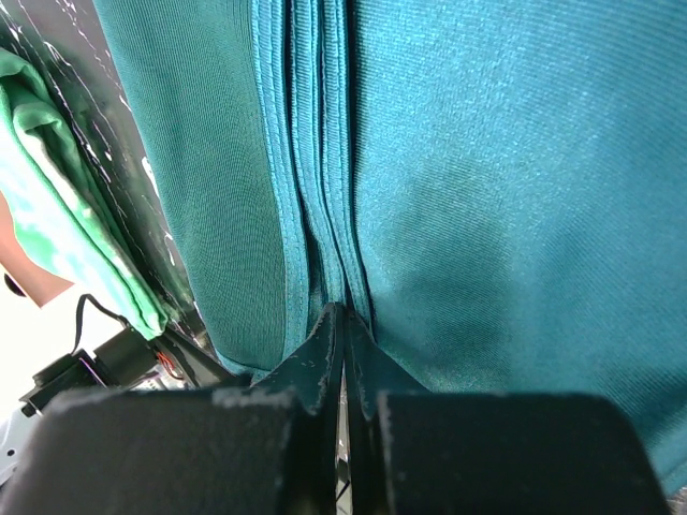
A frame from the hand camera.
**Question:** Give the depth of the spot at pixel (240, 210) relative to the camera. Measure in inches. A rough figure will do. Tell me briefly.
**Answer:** Relative to the camera, the spot at pixel (240, 210) sits at a depth of 5 in.

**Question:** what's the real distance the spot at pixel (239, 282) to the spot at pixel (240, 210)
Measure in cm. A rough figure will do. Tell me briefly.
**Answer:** From the spot at pixel (239, 282) to the spot at pixel (240, 210) it is 3 cm.

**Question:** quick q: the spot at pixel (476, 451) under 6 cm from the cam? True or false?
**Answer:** true

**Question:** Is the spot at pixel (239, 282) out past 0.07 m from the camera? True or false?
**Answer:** true

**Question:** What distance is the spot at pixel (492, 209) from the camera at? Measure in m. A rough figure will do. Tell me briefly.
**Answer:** From the viewpoint of this photo, the spot at pixel (492, 209) is 0.08 m away.

